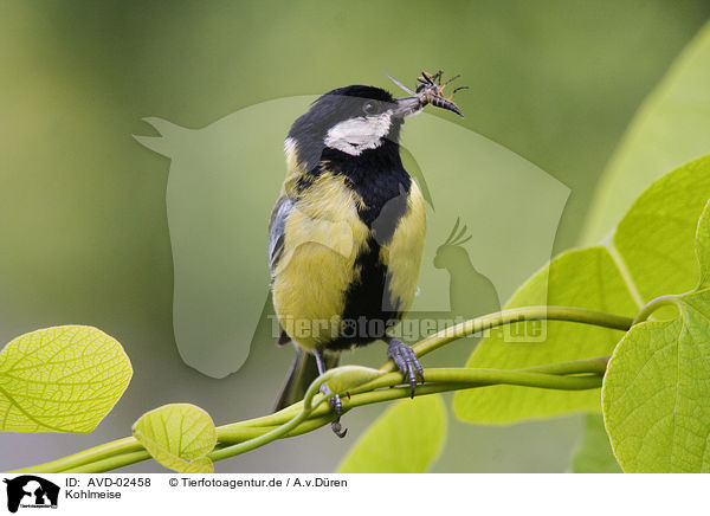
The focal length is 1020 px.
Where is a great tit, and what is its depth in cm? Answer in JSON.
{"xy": [347, 233], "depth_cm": 27.0}
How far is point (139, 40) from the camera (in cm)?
29.7
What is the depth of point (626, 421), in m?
0.20
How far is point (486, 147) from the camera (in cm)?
28.5
